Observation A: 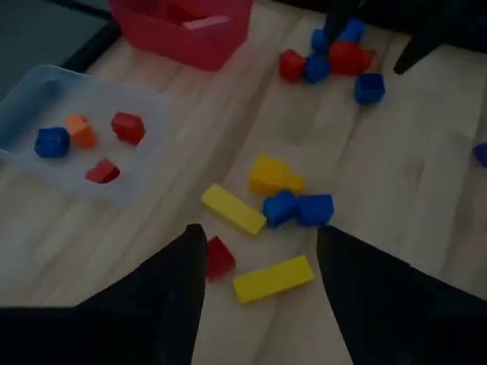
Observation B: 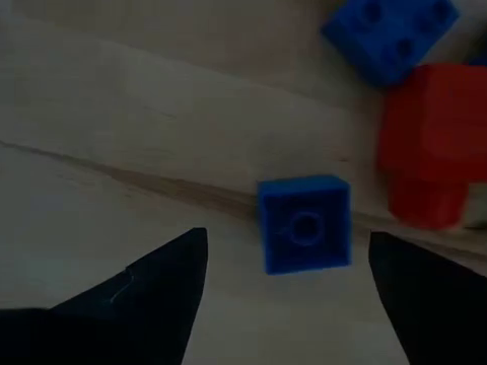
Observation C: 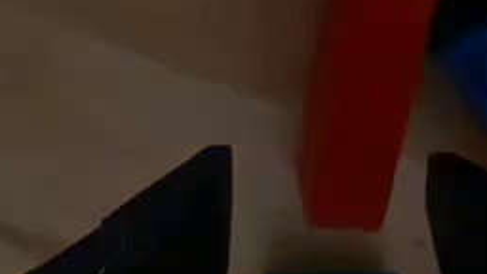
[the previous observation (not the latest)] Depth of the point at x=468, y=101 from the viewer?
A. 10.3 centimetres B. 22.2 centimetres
A

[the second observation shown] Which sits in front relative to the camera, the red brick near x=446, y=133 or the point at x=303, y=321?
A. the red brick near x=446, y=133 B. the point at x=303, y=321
A

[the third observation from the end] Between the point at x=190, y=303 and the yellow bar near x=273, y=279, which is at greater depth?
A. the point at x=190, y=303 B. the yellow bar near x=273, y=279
B

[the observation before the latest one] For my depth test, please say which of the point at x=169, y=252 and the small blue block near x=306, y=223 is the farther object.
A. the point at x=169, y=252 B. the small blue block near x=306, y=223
B

